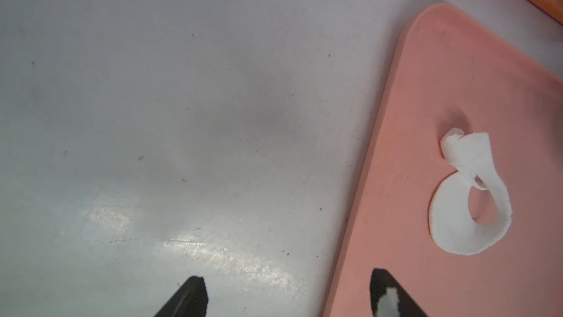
width of the ragged white dough at (459, 235): 6.0 cm.
real length of the ragged white dough at (459, 235): 10.0 cm.
the orange tray at (500, 299) depth value: 25.7 cm.
